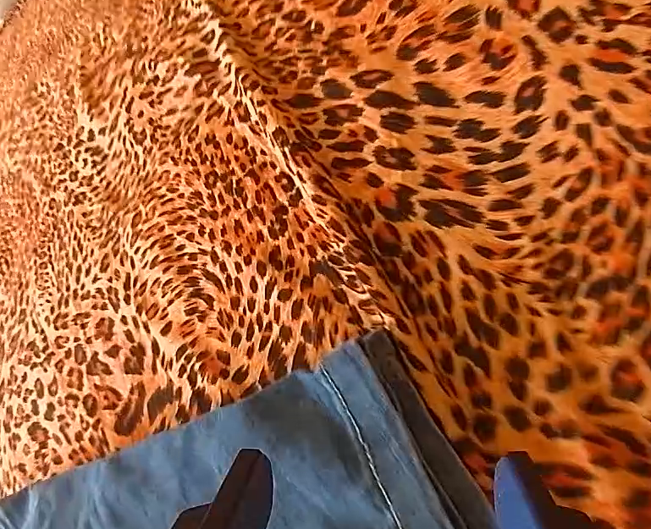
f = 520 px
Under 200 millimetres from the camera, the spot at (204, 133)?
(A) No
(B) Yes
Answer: A
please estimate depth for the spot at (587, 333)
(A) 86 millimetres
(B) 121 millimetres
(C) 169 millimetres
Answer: C
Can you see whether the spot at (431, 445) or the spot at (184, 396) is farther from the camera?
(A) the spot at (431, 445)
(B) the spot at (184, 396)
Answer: B
